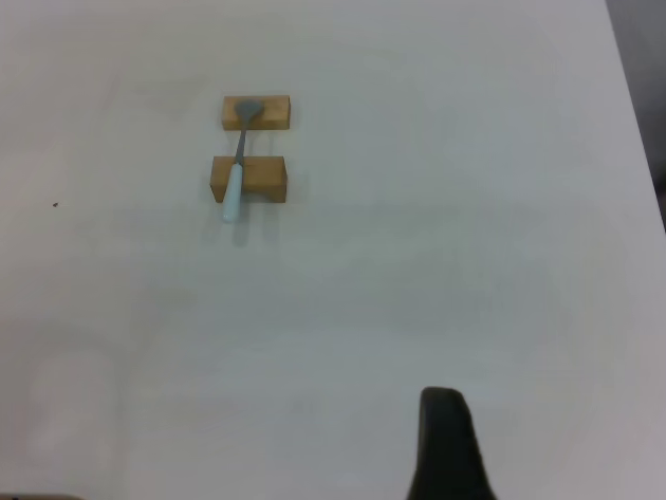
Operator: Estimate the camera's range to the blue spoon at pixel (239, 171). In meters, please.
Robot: 0.53m
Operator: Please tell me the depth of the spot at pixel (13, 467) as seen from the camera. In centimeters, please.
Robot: 45cm
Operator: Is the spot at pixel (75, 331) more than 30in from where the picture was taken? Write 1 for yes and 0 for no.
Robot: 0
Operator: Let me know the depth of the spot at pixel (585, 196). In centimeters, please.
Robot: 54cm
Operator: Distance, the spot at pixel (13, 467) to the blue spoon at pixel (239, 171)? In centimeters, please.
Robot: 27cm
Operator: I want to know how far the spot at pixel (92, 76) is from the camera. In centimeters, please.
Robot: 63cm
